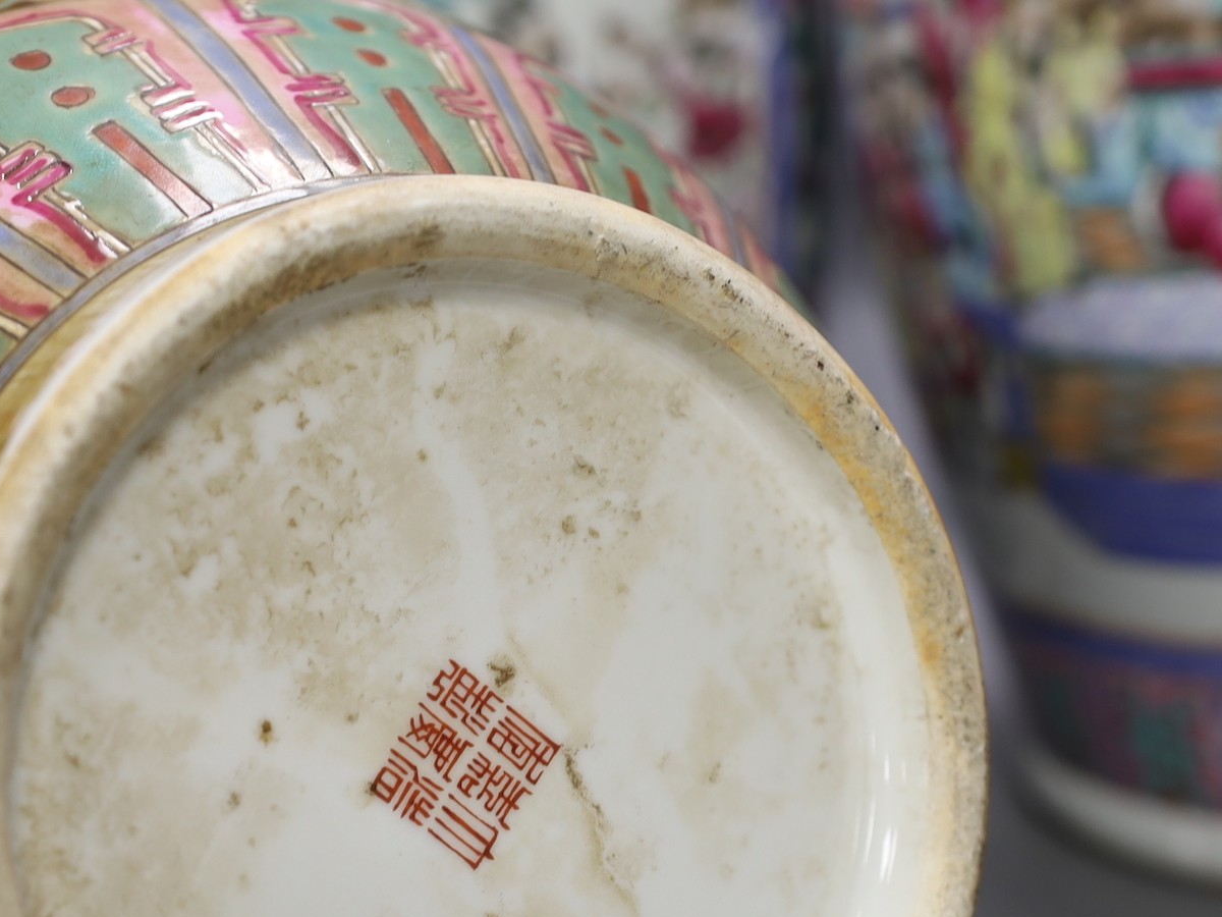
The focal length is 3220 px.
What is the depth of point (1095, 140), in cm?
48.0
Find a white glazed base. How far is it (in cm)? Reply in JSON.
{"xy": [301, 882], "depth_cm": 34.1}
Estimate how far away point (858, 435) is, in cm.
36.3
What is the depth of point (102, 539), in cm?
32.8
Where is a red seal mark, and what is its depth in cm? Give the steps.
Position in the image: (463, 766)
Edges: (444, 846), (486, 683)
Size in pixels = √((486 − 444)² + (846 − 683)²) = 168 px
Real size ≈ 1.8 cm
Distance = focal length × real size ÷ size in pixels = 3220 × 1.8 ÷ 168 = 34.5 cm
